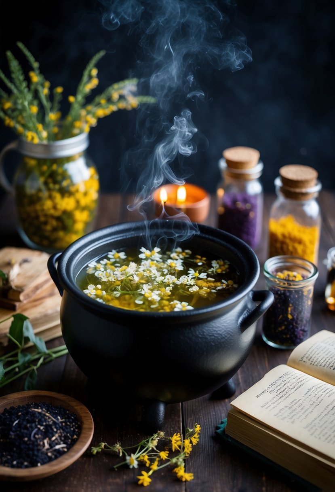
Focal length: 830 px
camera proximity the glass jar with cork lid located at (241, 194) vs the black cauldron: The black cauldron.
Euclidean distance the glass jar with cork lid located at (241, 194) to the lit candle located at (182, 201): 8 cm.
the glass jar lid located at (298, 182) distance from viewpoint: 105 cm.
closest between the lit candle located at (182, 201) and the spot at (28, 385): The spot at (28, 385).
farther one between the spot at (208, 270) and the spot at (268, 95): The spot at (268, 95).
